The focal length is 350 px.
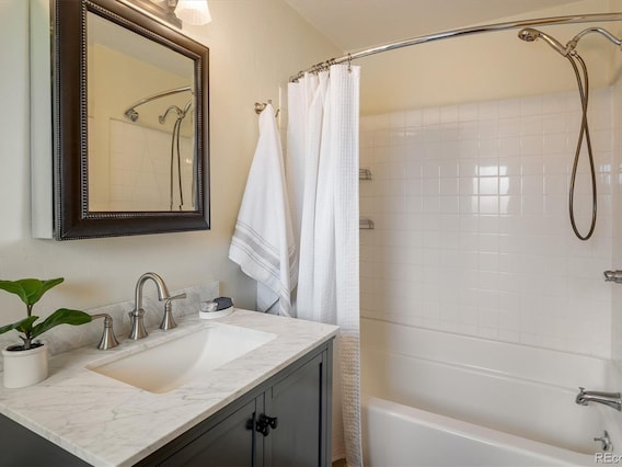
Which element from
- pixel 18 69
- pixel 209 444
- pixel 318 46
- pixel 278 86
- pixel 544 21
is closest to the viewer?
pixel 209 444

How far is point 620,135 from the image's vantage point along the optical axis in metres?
1.67

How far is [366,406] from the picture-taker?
5.28 ft

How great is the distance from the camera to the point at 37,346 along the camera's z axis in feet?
2.84

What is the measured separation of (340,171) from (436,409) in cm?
155

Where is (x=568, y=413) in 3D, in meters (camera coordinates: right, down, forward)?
(1.32, 0.92, 1.80)

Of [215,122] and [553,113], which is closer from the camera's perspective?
[215,122]

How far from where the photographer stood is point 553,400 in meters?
1.86

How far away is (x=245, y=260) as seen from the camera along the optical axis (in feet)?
5.18

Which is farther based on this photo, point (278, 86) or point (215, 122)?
point (278, 86)

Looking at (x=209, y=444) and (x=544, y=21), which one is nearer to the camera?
(x=209, y=444)

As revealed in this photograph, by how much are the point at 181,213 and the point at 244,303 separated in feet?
1.91

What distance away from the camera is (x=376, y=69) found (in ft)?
8.23

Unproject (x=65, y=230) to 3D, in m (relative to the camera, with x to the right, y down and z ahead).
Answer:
(-0.66, -0.01, 0.97)

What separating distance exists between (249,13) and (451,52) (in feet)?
4.37

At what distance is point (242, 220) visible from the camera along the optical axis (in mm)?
1597

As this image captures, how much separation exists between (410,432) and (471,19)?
2.28 metres

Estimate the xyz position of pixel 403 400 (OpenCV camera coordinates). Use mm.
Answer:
(569, 1025, 2171)

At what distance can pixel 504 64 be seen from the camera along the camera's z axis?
212 centimetres

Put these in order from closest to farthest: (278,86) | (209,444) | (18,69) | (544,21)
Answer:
(209,444), (18,69), (544,21), (278,86)

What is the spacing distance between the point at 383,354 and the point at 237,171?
59.8 inches

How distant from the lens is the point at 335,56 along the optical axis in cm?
243

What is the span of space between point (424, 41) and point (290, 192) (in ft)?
2.94
